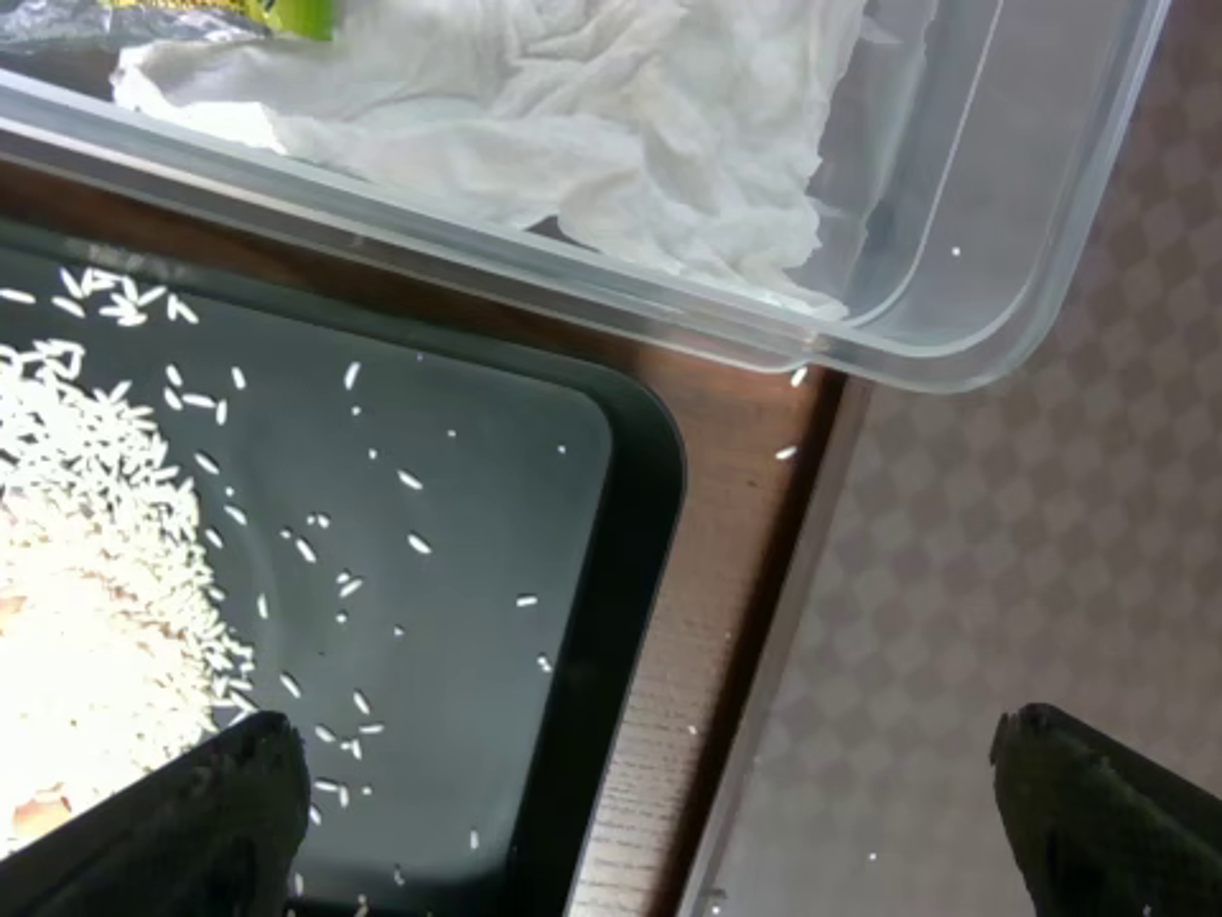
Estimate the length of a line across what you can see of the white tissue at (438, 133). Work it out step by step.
Physical size ≈ 14.8 cm
Edges: (161, 117), (817, 157)
Apparent size = √((817 - 161)² + (157 - 117)²) = 657 px
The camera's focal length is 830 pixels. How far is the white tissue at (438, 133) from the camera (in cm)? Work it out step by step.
Depth = focal length × physical size / apparent size = 830 × 14.8 / 657 = 18.7 cm
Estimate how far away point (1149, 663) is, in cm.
27.1
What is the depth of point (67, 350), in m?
0.191
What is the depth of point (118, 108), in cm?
16.9
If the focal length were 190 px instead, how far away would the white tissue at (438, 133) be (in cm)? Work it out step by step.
Depth = focal length × physical size / apparent size = 190 × 14.8 / 657 = 4.3 cm
